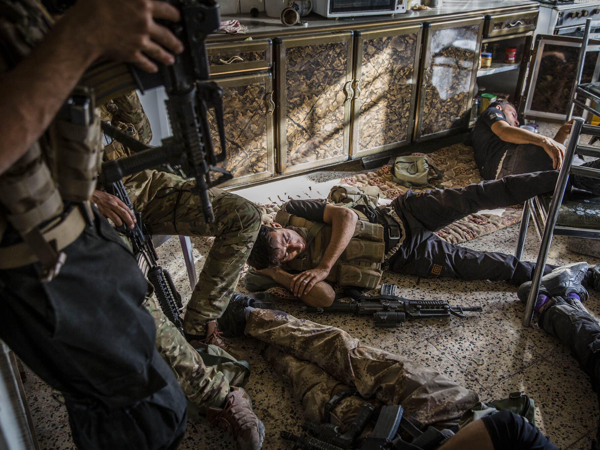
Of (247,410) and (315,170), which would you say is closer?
(247,410)

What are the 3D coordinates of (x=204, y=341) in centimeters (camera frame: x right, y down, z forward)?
(-40, 49, 193)

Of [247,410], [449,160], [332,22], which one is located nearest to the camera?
[247,410]

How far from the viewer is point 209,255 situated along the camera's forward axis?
1.91m

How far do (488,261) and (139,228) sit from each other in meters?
1.75

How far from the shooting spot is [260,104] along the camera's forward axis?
10.1 ft

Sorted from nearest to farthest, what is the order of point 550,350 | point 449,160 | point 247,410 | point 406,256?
point 247,410 → point 550,350 → point 406,256 → point 449,160

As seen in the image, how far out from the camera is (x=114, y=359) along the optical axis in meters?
1.03

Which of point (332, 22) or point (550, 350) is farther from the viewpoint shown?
point (332, 22)

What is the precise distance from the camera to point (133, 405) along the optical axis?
1129mm

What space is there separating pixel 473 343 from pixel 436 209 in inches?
29.0

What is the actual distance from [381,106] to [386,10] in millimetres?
690

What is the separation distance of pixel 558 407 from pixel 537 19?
348 cm

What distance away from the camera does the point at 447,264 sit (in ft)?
8.07

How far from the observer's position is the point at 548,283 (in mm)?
2204

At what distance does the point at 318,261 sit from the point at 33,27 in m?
1.68

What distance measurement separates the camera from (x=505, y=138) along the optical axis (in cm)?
317

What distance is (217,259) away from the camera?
187 cm

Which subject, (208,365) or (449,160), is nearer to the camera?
(208,365)

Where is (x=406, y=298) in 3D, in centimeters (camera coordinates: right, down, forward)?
(55, 38, 236)

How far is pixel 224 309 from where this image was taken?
6.25 feet

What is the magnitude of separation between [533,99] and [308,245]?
3105 mm

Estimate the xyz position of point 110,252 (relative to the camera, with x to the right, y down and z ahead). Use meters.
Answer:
(-0.42, 0.06, 1.03)
